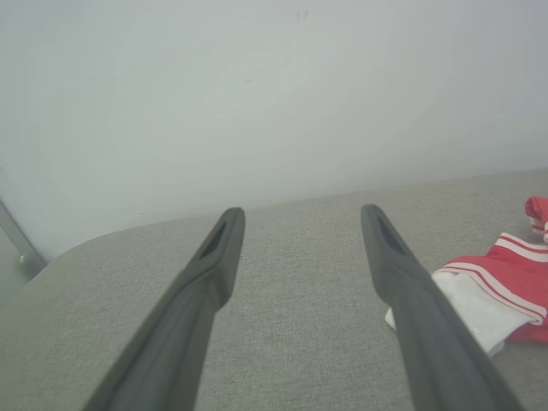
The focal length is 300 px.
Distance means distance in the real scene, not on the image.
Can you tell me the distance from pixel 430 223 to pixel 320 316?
17.6cm

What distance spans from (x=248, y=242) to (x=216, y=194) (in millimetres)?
284

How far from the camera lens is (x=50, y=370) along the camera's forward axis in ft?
0.888

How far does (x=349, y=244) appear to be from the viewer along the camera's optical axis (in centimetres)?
32.1

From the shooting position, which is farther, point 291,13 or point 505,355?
point 291,13

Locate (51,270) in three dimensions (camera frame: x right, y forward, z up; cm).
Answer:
(-29.1, 42.7, -8.6)

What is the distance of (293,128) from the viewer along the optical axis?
554mm

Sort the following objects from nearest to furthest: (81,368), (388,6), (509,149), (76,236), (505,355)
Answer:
(505,355) → (81,368) → (388,6) → (509,149) → (76,236)

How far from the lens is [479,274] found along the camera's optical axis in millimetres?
195

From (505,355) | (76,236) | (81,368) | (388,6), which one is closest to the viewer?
(505,355)

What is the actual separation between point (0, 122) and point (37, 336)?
462 mm

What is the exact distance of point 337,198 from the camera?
43.8cm

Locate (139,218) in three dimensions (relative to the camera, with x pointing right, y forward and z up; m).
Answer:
(-0.280, 0.666, -0.026)

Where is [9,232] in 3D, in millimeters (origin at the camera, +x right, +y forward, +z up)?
(-544, 673, -56)

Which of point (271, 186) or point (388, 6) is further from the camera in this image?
point (271, 186)

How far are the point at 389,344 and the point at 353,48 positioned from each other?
1.513 ft

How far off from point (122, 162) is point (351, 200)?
0.445 meters

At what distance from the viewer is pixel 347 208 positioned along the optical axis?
1.309 feet

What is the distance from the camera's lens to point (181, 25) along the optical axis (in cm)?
48.1

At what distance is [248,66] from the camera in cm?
50.5

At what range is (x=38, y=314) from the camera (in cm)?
34.4

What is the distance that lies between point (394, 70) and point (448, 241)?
0.346m

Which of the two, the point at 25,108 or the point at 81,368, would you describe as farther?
the point at 25,108
